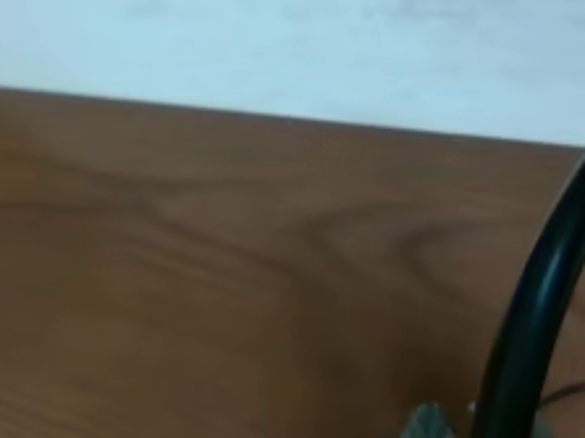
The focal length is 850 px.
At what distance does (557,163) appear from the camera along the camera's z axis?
1.996ft

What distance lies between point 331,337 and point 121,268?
0.221 metres

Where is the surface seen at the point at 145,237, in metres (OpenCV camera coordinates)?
(-0.122, 0.015, 0.769)

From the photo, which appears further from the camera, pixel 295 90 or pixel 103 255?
pixel 103 255

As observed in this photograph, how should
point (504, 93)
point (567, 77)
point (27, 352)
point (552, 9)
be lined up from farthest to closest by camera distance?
point (27, 352) → point (504, 93) → point (567, 77) → point (552, 9)

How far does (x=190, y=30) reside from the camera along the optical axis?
69.3 centimetres

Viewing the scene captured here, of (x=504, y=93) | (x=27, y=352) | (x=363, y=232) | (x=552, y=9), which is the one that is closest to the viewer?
(x=552, y=9)

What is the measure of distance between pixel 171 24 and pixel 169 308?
0.226 m

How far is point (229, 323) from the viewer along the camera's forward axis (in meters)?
0.677

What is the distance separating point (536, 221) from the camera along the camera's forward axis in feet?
1.944

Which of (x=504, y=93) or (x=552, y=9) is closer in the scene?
(x=552, y=9)

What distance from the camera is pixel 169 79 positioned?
796mm

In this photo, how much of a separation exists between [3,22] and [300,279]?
15.17 inches

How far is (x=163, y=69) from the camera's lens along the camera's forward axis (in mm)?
778

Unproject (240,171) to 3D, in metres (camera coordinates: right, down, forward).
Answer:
(-0.042, -0.041, 0.756)

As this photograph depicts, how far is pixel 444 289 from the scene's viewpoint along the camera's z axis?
1.976ft

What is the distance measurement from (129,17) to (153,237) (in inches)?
7.31

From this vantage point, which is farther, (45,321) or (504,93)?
(45,321)

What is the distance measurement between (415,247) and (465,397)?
124 millimetres

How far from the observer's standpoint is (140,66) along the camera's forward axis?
0.793m

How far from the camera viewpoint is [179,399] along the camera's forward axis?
0.664 metres

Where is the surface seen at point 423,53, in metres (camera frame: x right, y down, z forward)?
(0.091, -0.115, 0.580)

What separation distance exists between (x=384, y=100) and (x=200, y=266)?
0.664 feet
